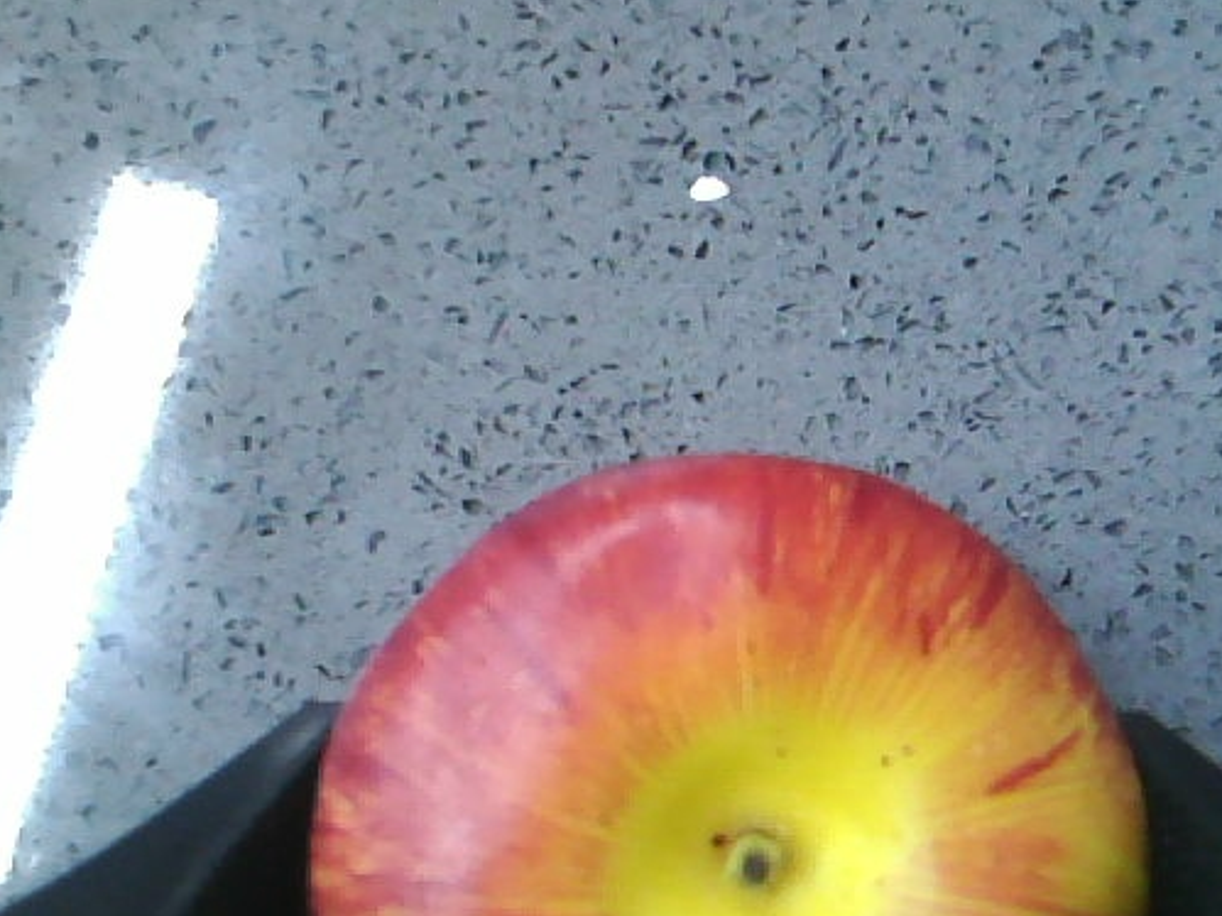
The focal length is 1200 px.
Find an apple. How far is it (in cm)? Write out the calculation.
Pixel: (728, 797)
Edges: (322, 788), (1137, 788)
Apparent size = 1137 − 322 = 815 px
Physical size ≈ 6.5 cm
Depth = focal length × physical size / apparent size = 1200 × 6.5 / 815 = 9.6 cm
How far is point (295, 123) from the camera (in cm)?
16.5
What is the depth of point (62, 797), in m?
0.151
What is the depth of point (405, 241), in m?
0.164
